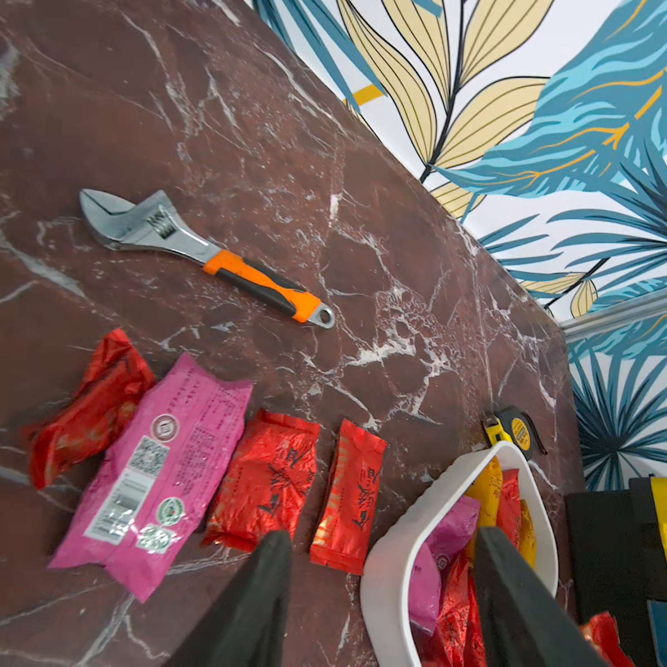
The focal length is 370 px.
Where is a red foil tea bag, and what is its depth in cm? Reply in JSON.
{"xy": [344, 531], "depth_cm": 30.3}
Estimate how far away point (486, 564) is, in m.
0.09
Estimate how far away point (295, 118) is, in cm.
41.7
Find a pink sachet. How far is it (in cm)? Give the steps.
Position in the image: (147, 496)
Opposite edges: (105, 452), (208, 504)
Size in the image = sqrt((208 - 105)**2 + (504 - 452)**2) = 115 px
Actual size ~ 6.2 cm
Depth = focal length * actual size / size in the image = 370 * 6.2 / 115 = 19.9 cm
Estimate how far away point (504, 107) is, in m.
0.51
